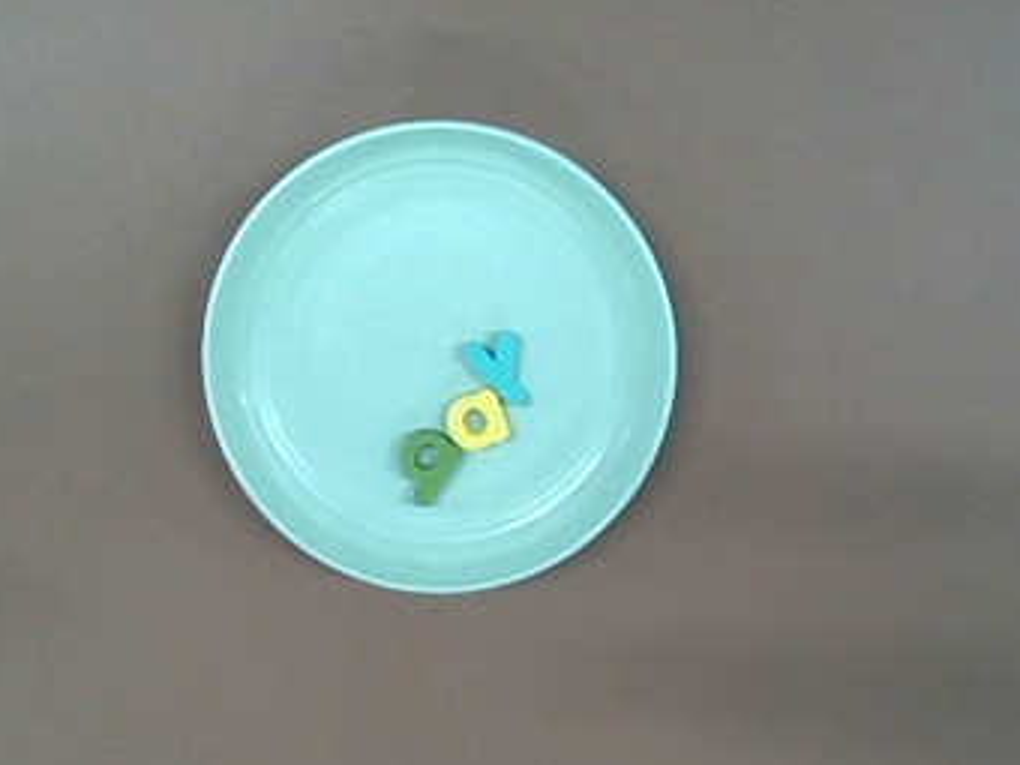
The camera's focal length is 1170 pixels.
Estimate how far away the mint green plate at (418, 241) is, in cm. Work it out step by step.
True span ≈ 19.9 cm
Opposite edges: (272, 189), (607, 524)
Span in pixels = √((607 − 272)² + (524 − 189)²) = 474 px
Distance from the camera = focal length × true span / span in pixels = 1170 × 19.9 / 474 = 49.1 cm
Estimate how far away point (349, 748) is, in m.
0.566
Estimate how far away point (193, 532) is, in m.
0.538
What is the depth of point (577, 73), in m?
0.480
